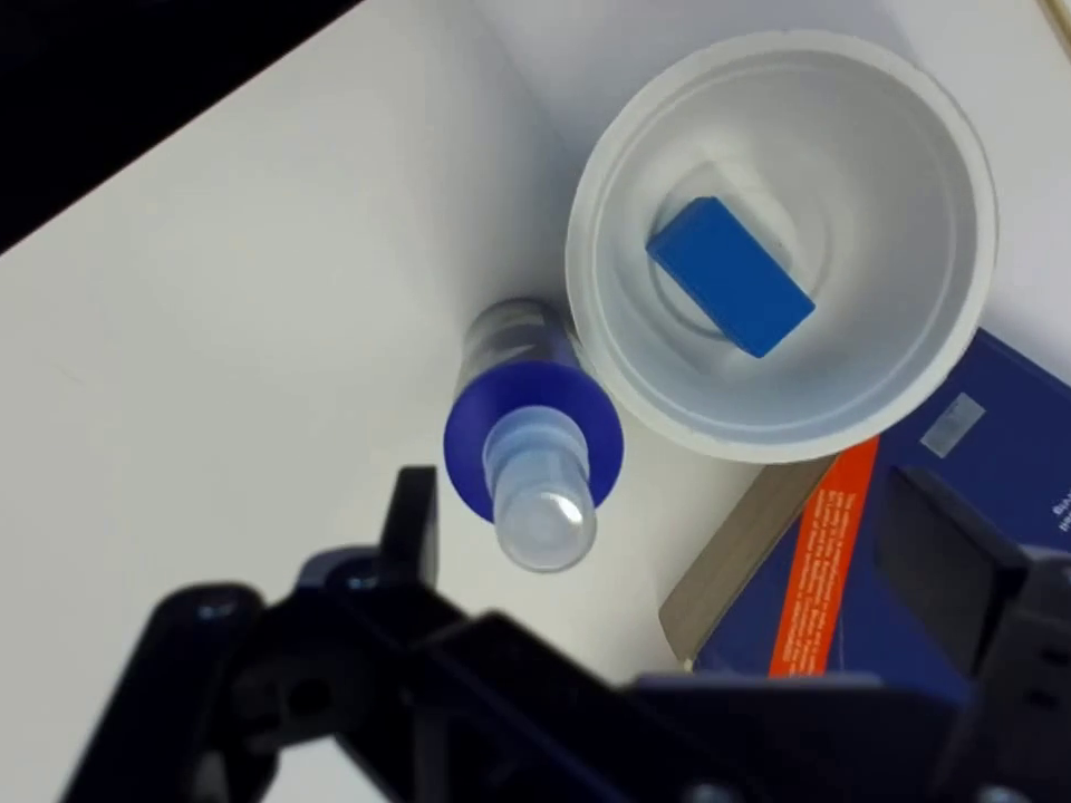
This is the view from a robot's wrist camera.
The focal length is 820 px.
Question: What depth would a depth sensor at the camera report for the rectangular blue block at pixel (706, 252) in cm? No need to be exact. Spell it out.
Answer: Thirty-three centimetres.

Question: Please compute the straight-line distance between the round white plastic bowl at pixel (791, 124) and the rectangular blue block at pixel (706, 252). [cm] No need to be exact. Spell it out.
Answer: Six centimetres.

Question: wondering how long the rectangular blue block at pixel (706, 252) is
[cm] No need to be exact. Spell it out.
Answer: Seven centimetres.

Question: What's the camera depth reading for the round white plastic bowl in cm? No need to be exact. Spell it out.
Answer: Thirty-three centimetres.

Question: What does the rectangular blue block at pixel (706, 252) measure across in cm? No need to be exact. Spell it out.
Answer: Three centimetres.

